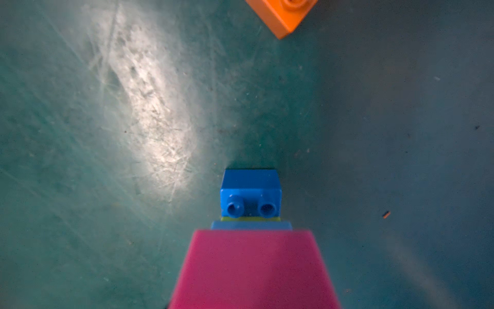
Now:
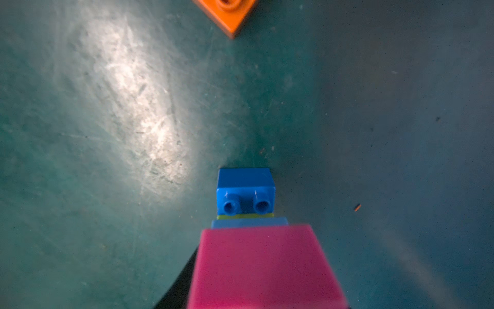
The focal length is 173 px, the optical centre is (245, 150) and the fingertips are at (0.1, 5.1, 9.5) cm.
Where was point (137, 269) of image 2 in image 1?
[160, 267]
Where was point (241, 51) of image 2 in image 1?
[287, 52]
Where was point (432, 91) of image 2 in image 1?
[474, 99]
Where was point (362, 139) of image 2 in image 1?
[398, 145]
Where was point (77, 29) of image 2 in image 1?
[129, 24]
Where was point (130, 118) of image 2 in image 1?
[170, 115]
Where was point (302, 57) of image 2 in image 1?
[345, 60]
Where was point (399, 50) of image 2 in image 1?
[444, 56]
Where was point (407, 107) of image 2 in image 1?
[447, 114]
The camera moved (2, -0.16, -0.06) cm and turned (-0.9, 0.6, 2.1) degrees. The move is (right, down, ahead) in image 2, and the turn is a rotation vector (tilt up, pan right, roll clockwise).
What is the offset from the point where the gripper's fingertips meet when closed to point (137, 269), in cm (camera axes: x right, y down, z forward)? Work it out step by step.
Same point in image 1: (160, 267)
Lens distortion: small
Without the rotation = (160, 267) rotated by (0.9, -0.6, -2.1) degrees = (163, 267)
Parallax in x = 163 − 137 = 26 px
Pixels from centre = 163 − 245 = -82 px
Depth = (focal length × move right − pixels from centre × move ahead) ÷ parallax = (173 × 2 − (-82) × (-0.06)) ÷ 26 = (346 − 4.92) ÷ 26 = 341.08 ÷ 26 = 13.1 cm
Right of the camera ≈ -8.2 cm
Down from the camera ≈ 8.4 cm
From the fingertips = (right, down, depth) − fingertips = (-8.2, 8.4, 13.1) − (0.1, 5.1, 9.5) = (-8.3, 3.3, 3.6) cm
Between the fingers? no
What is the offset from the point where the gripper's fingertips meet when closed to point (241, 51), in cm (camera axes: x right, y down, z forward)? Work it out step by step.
Same point in image 1: (287, 52)
Lens distortion: small
Without the rotation = (287, 52) rotated by (0.9, -0.6, -2.1) degrees = (282, 47)
Parallax in x = 282 − 241 = 41 px
Pixels from centre = 282 − 245 = 37 px
Depth = (focal length × move right − pixels from centre × move ahead) ÷ parallax = (173 × 2 − 37 × (-0.06)) ÷ 41 = (346 − (-2.22)) ÷ 41 = 348.22 ÷ 41 = 8.5 cm
Right of the camera ≈ -0.2 cm
Down from the camera ≈ -4.5 cm
From the fingertips = (right, down, depth) − fingertips = (-0.2, -4.5, 8.5) − (0.1, 5.1, 9.5) = (-0.3, -9.6, -1.0) cm
Between the fingers? no
